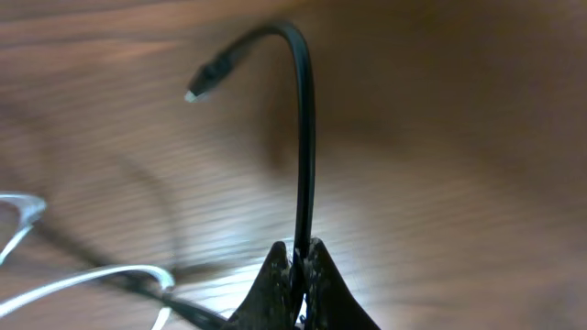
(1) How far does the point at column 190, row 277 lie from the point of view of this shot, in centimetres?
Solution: Roughly 17 centimetres.
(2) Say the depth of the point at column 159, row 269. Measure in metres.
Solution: That's 0.17 metres.
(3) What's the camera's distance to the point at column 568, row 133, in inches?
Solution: Somewhere near 7 inches.
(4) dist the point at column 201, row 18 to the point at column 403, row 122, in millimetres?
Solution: Roughly 126 millimetres in a straight line.
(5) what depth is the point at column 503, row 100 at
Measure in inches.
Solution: 6 inches.
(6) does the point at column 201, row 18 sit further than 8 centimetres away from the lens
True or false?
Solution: True.
